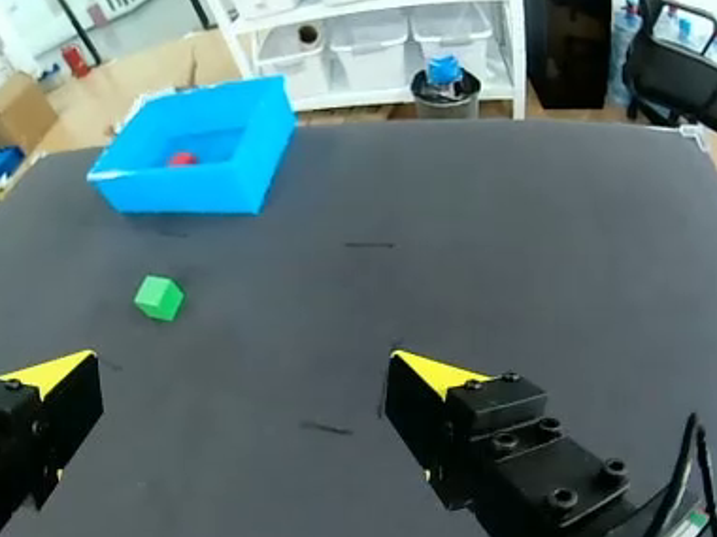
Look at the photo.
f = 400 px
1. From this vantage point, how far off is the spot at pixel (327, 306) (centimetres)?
32.5
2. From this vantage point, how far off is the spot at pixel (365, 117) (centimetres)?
157.6
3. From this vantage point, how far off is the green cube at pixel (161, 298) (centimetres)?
32.3
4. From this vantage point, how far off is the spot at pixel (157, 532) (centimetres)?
22.5
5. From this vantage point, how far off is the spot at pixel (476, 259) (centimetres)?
32.4
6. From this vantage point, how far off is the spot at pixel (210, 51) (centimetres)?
247.2
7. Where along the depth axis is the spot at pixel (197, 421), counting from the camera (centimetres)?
28.0
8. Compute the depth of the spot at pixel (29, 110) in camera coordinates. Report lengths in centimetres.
231.8
